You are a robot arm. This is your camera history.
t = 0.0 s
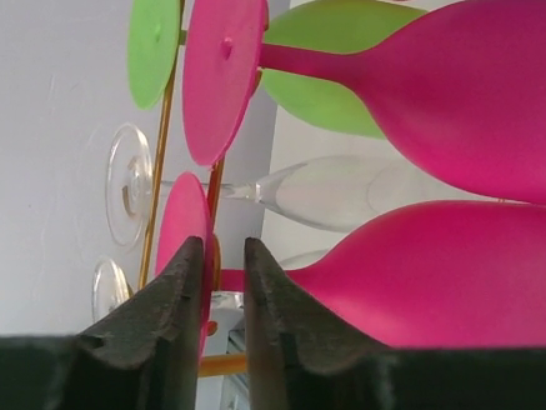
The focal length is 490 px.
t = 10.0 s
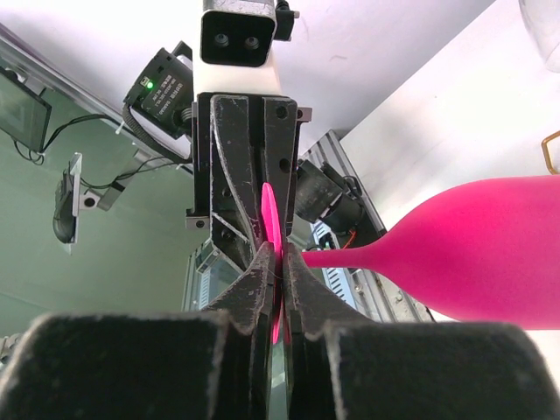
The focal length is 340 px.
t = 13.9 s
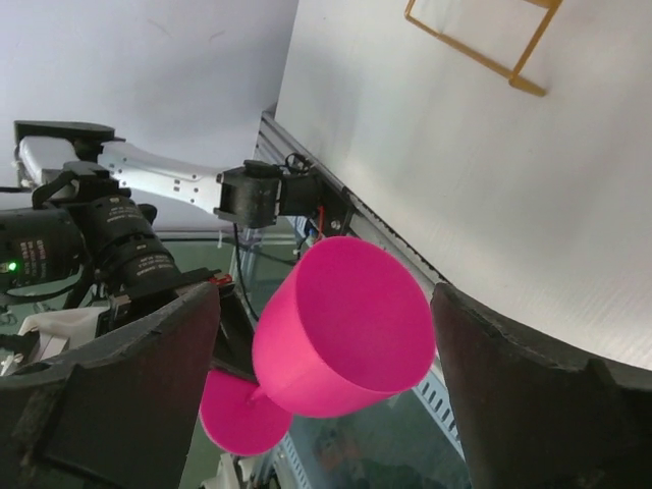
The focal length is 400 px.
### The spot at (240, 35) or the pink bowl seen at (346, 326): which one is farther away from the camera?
The spot at (240, 35)

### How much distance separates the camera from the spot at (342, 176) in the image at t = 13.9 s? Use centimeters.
About 56.3 centimeters

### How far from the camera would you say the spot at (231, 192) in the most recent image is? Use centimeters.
About 53.0 centimeters

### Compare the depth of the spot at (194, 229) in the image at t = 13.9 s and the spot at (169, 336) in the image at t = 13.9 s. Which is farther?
The spot at (194, 229) in the image at t = 13.9 s

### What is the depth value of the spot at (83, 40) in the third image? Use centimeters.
About 63.8 centimeters

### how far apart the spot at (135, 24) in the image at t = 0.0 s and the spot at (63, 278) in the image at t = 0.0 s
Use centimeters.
About 55.9 centimeters

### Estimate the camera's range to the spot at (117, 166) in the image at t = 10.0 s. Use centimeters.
About 81.6 centimeters

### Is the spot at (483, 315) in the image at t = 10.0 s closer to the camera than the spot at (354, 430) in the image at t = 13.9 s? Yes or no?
Yes

